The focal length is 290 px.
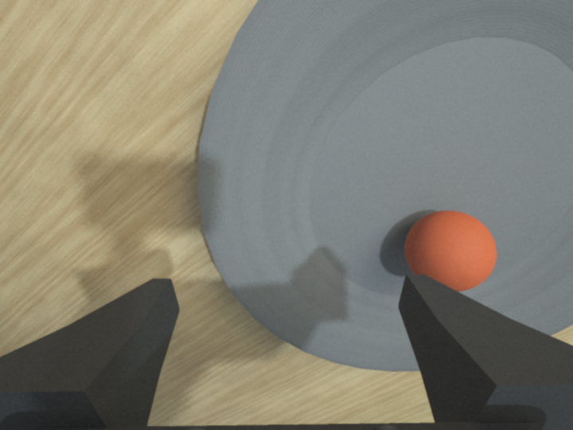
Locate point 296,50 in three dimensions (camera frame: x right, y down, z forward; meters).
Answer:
(0.004, -0.062, 0.112)

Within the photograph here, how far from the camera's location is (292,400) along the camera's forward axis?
24.8cm

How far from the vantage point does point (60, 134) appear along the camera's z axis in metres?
0.138

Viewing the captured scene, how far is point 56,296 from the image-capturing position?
18.5 centimetres

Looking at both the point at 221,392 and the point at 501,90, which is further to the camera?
the point at 221,392

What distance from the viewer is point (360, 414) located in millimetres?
261

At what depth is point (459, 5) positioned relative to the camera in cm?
11.2

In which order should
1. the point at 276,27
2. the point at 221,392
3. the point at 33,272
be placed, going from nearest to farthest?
the point at 276,27
the point at 33,272
the point at 221,392

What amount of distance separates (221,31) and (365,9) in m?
0.057

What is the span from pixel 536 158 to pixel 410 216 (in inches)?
2.57

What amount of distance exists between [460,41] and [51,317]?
27.5 centimetres

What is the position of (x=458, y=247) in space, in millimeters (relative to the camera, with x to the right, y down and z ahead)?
(75, 14, 128)

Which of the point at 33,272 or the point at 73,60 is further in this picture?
the point at 33,272

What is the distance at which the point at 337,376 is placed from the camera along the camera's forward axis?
23.3 centimetres

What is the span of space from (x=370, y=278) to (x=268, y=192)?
3.40 inches

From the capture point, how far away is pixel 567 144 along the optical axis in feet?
0.470

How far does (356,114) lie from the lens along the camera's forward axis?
13.3 centimetres
